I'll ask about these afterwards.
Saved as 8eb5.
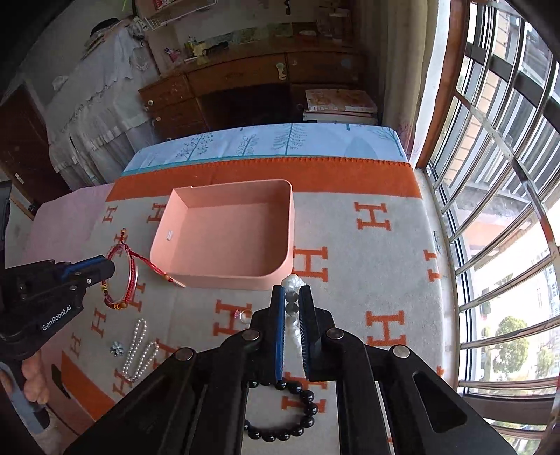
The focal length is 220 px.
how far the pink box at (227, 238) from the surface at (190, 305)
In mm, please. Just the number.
102
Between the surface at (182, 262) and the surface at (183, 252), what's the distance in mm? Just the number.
16
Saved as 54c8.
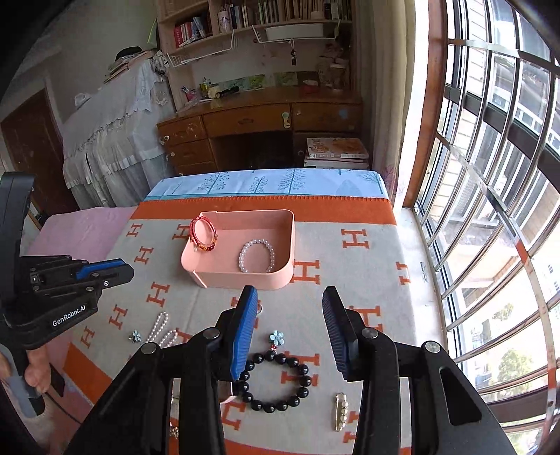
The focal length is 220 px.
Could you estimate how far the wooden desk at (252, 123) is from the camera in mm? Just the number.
1005
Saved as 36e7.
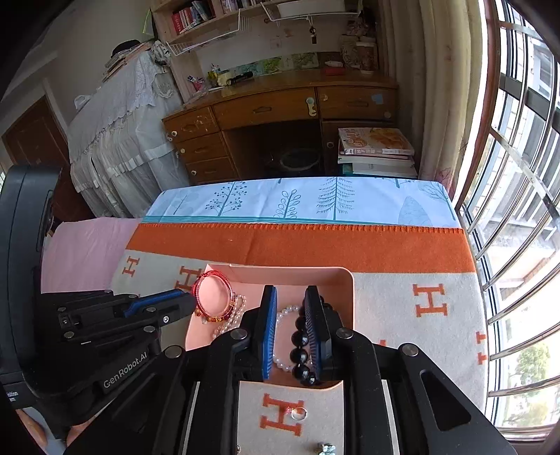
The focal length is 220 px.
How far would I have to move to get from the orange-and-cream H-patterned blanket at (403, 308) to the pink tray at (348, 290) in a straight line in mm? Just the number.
80
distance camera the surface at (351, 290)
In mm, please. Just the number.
210
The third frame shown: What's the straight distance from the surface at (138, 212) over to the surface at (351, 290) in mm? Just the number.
1715
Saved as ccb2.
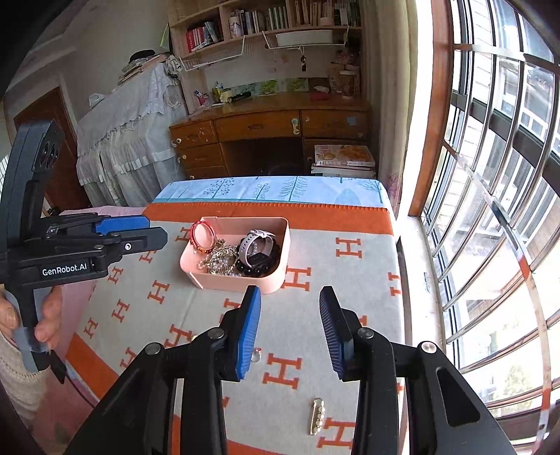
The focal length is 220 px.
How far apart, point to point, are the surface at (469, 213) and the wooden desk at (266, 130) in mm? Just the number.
1261
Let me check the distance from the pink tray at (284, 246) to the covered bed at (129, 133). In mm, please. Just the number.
1554
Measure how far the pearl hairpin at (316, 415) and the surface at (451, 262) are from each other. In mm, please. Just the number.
655
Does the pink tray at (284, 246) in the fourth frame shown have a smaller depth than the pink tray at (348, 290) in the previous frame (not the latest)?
No.
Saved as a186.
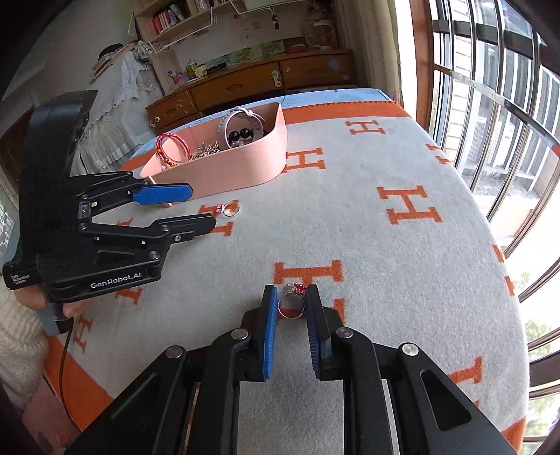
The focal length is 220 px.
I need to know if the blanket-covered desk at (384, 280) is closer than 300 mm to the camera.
Yes.
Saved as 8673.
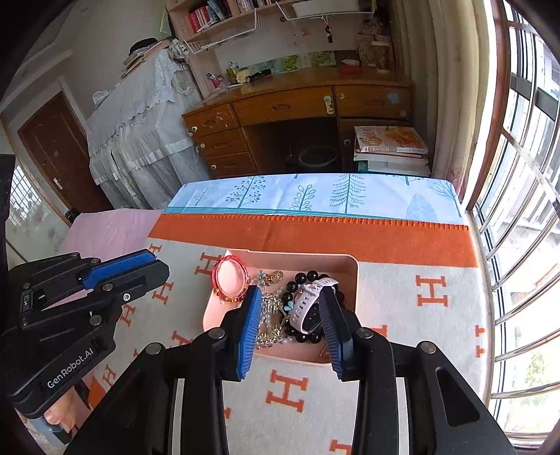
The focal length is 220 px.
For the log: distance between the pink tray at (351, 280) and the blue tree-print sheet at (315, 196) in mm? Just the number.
193
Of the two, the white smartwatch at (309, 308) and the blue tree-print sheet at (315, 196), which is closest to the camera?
white smartwatch
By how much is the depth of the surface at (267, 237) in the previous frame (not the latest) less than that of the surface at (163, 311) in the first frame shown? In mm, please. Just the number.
74
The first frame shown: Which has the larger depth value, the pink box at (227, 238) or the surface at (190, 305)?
pink box at (227, 238)
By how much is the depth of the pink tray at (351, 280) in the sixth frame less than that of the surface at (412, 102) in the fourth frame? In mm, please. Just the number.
170
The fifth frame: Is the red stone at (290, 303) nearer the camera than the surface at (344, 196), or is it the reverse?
red stone at (290, 303)
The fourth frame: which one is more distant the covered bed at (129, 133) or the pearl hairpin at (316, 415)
covered bed
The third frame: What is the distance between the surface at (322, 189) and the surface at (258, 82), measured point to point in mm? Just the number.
960
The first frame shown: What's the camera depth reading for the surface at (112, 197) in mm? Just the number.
383
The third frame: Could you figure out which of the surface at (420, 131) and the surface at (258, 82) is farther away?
surface at (258, 82)
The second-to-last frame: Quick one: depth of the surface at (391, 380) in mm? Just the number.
60
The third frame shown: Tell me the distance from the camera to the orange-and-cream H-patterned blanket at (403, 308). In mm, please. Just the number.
225
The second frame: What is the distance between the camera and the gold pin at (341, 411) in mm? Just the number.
192
